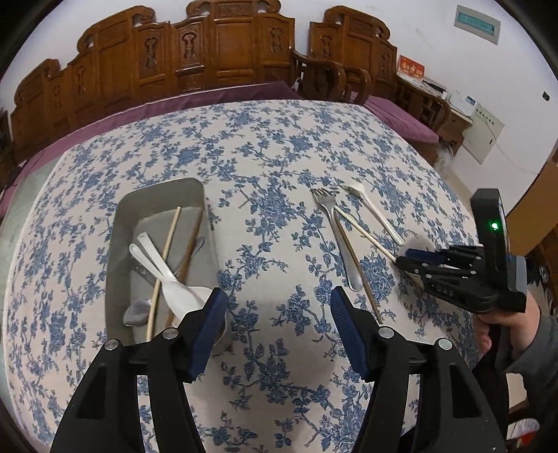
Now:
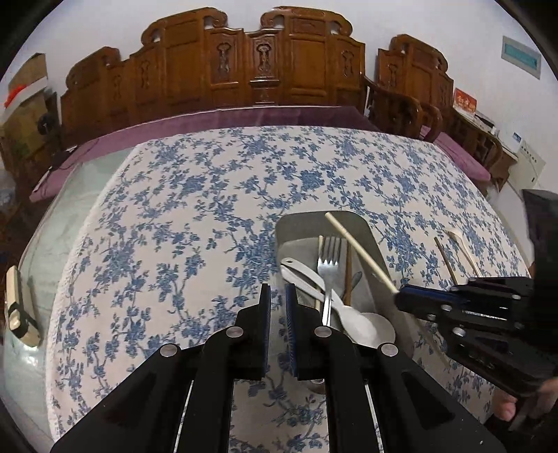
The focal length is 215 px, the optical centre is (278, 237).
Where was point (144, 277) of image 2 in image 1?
[51, 266]
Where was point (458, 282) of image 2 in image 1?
[354, 242]
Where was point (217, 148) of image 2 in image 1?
[120, 143]
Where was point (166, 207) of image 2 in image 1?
[71, 205]
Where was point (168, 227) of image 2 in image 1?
[69, 221]
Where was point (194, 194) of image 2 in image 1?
[90, 189]
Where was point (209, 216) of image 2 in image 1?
[96, 206]
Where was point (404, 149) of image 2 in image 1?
[315, 111]
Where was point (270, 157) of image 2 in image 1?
[159, 142]
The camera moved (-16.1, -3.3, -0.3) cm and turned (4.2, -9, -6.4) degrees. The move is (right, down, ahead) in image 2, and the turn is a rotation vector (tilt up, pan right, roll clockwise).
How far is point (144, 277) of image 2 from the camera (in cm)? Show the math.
Same point in image 1: (51, 266)
Lens distortion: too large to triangulate
Estimated depth ≈ 26.1 cm
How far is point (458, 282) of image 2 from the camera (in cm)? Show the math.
Same point in image 1: (354, 242)
Lens distortion: too large to triangulate
Estimated depth ≈ 26.4 cm
